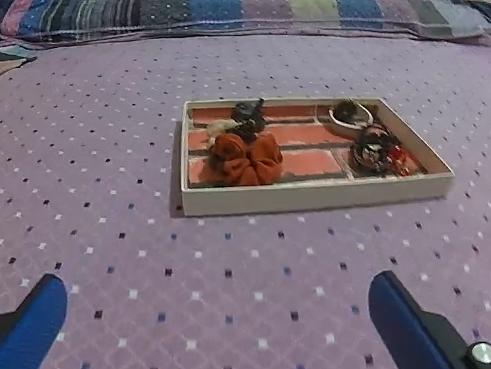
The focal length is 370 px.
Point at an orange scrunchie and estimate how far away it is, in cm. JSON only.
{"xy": [256, 165], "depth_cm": 41.9}
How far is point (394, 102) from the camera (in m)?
0.656
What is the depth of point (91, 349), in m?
0.255
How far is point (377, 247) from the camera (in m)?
0.345
